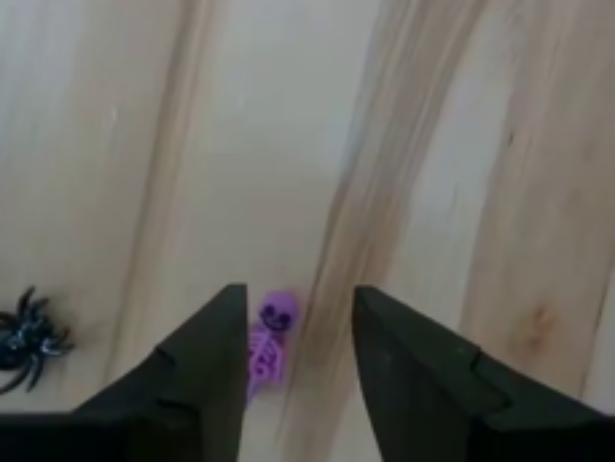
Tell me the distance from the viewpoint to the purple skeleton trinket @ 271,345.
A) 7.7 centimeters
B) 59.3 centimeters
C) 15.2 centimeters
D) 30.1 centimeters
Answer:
C
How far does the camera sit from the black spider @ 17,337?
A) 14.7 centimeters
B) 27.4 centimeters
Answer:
A
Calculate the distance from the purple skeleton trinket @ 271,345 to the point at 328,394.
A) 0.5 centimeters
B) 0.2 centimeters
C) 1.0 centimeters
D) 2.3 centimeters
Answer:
D
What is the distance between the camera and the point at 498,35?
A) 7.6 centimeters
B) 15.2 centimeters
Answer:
B
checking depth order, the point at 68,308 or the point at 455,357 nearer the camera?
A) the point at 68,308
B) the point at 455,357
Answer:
B
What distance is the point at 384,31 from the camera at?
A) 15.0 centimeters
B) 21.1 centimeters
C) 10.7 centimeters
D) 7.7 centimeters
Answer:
A
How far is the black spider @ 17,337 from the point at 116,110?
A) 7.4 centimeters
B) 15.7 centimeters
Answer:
A
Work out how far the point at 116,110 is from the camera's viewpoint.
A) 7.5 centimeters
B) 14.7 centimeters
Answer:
B
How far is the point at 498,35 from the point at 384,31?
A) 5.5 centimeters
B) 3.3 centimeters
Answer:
B
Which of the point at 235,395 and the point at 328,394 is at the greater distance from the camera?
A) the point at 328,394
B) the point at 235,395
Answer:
A
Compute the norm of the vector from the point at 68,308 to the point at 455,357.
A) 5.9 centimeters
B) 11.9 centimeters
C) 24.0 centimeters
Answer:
B
